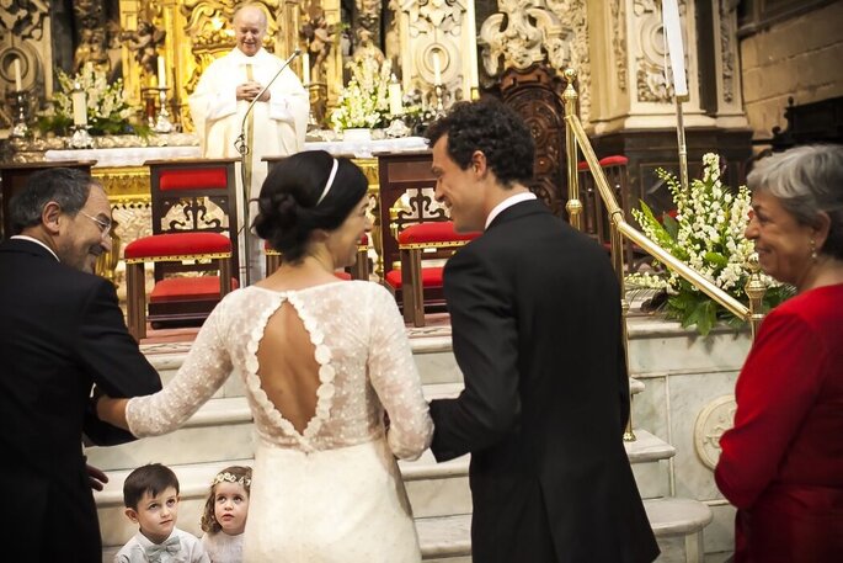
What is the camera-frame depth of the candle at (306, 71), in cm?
1021.9
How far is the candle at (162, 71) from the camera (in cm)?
1036.7
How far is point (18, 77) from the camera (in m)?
10.312
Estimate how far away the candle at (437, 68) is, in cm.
1004.7
